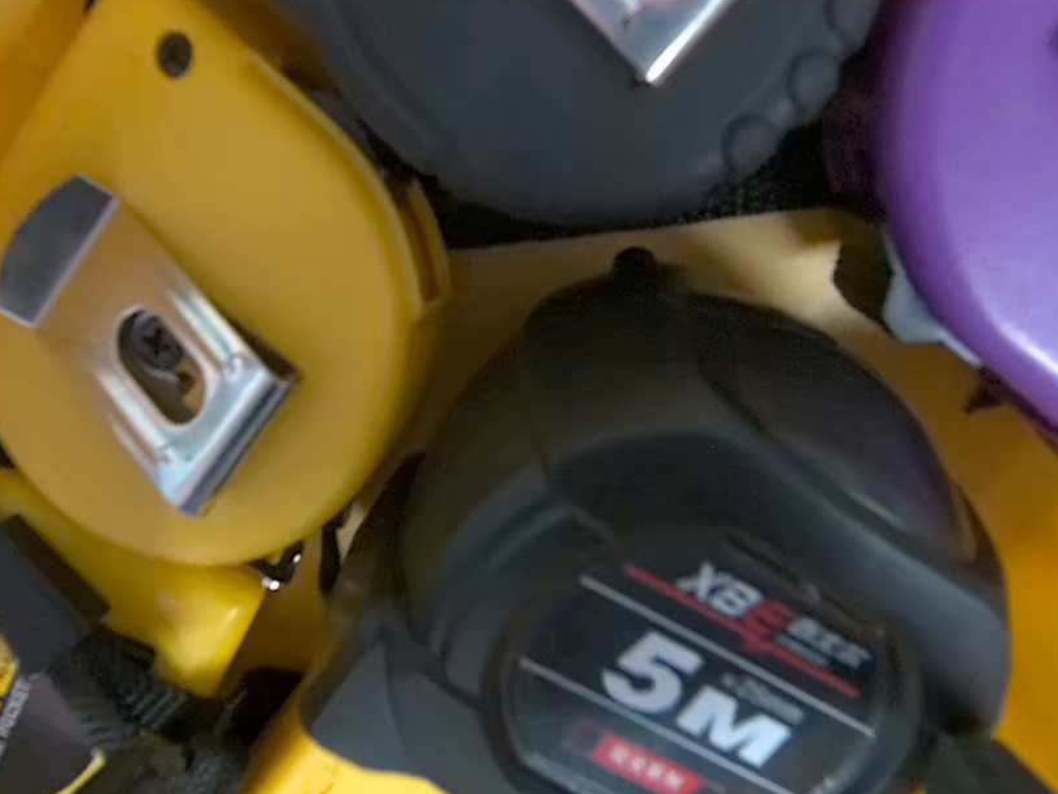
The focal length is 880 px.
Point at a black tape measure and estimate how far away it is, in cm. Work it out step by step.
Location: (674, 580)
Opposite edges: (424, 454), (930, 748)
Size in pixels = √((930 − 424)² + (748 − 454)²) = 585 px
True size ≈ 6.2 cm
Depth = focal length × true size ÷ size in pixels = 880 × 6.2 ÷ 585 = 9.3 cm
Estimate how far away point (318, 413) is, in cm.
9.8
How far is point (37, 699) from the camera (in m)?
0.112
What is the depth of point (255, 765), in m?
0.118
